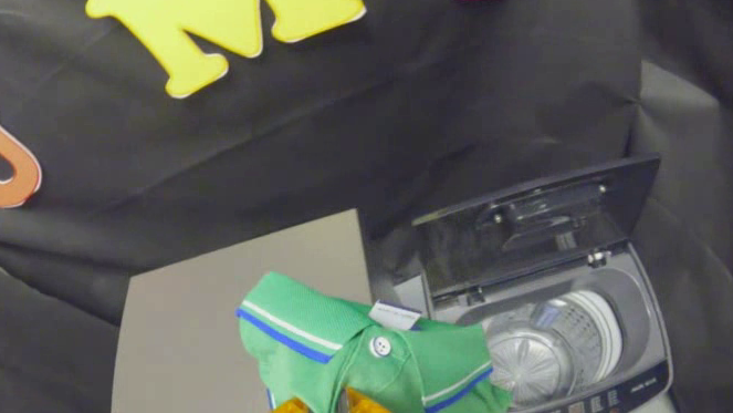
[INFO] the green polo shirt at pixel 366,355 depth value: 13.6 cm
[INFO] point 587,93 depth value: 65.8 cm
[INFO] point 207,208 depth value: 75.7 cm
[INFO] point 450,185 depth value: 94.9 cm
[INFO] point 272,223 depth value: 87.1 cm
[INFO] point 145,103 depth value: 49.6 cm
